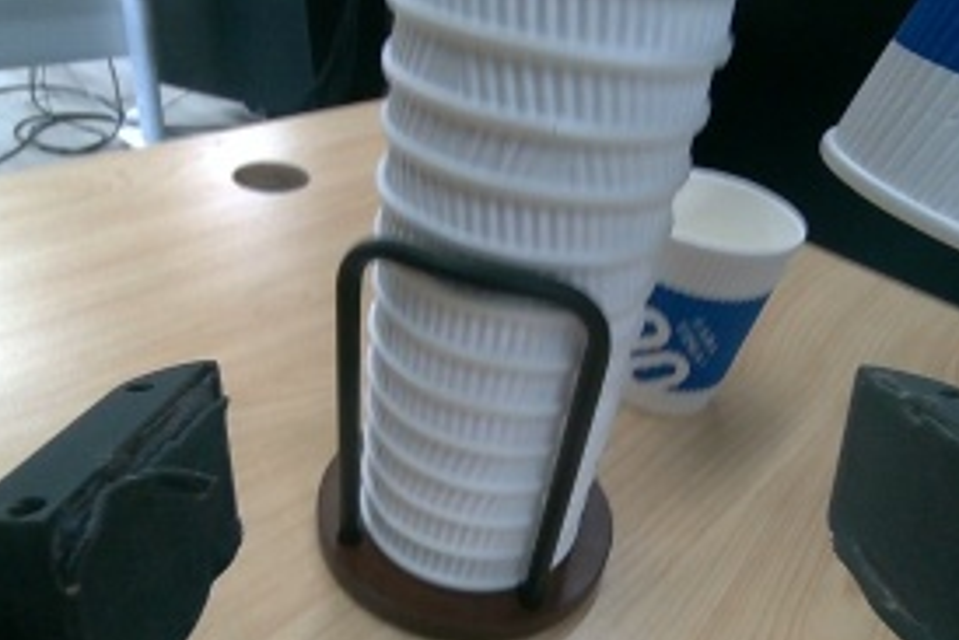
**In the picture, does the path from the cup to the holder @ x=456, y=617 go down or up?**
down

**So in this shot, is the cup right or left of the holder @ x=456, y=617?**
right

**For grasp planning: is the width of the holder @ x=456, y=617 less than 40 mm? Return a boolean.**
false

